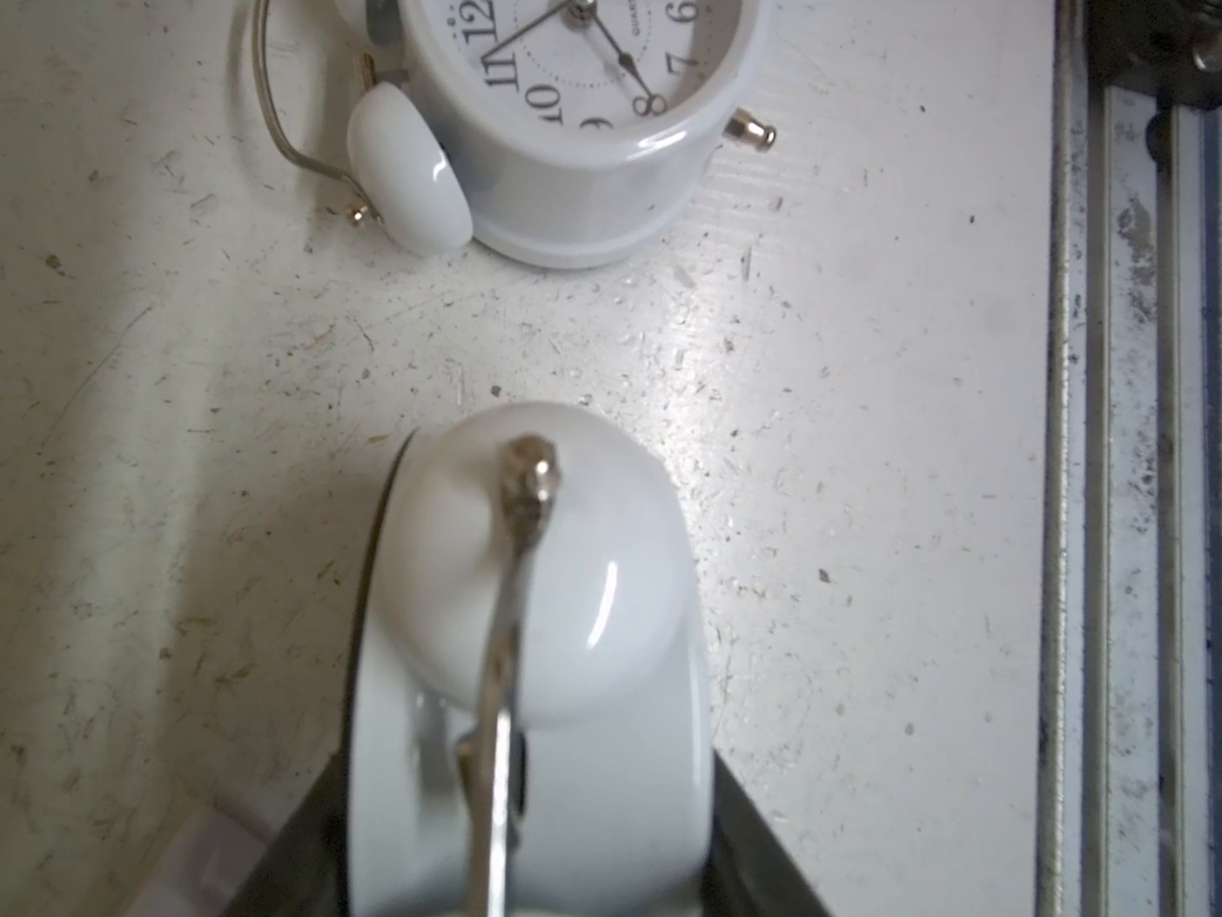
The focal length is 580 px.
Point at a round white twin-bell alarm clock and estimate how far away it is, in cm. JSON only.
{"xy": [578, 36], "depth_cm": 12.7}
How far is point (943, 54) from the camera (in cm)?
19.2
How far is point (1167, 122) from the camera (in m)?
0.205
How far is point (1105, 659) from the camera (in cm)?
18.4
